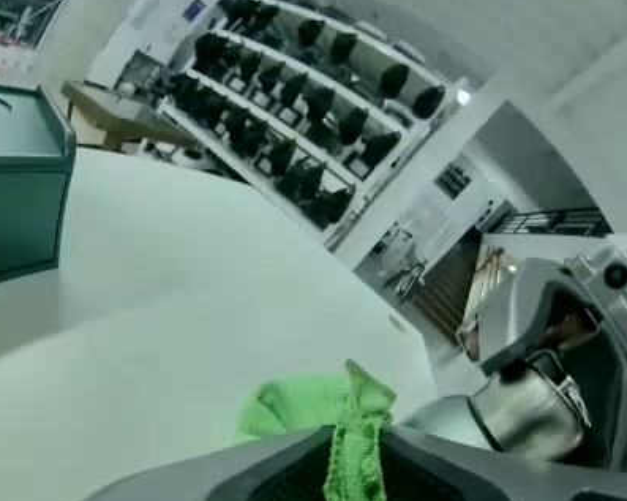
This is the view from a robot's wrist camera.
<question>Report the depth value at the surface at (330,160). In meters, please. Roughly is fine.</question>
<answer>Its depth is about 1.56 m.</answer>
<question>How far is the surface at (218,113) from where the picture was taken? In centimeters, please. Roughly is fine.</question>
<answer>176 cm or so.</answer>
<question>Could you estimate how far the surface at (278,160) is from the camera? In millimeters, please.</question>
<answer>That's 1590 mm.</answer>
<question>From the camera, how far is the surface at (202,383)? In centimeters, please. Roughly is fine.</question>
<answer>It's 13 cm away.</answer>
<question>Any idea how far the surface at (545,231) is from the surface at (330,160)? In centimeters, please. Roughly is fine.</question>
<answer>Around 489 cm, point to point.</answer>
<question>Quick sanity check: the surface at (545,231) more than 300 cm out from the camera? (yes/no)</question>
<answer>yes</answer>
